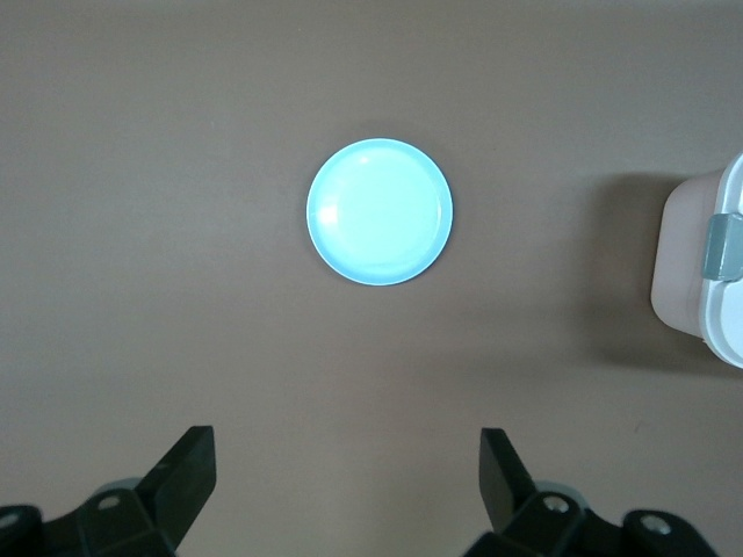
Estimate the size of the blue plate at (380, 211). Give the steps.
Actual size ≈ 18.5 cm
Edge pixels: (347, 276), (412, 146)
Size in the image = sqrt((412 - 347)^2 + (276 - 146)^2) = 145 px
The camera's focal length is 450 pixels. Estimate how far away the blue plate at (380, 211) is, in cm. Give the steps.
Distance from the camera = focal length * actual size / size in the image = 450 * 18.5 / 145 = 57.4 cm
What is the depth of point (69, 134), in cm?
59.0
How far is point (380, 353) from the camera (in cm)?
60.5
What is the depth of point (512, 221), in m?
0.590
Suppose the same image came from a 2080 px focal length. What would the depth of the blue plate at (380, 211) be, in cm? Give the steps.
Distance from the camera = focal length * actual size / size in the image = 2080 * 18.5 / 145 = 265.4 cm
